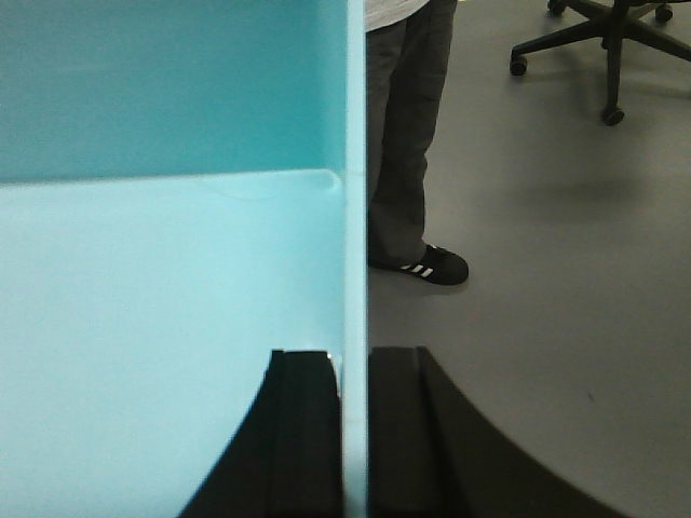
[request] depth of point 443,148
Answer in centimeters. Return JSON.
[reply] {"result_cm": 167.2}
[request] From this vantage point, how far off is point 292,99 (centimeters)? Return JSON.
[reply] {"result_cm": 23.2}
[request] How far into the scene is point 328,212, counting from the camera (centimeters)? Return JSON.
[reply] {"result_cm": 25.4}
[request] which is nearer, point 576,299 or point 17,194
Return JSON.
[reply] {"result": "point 17,194"}
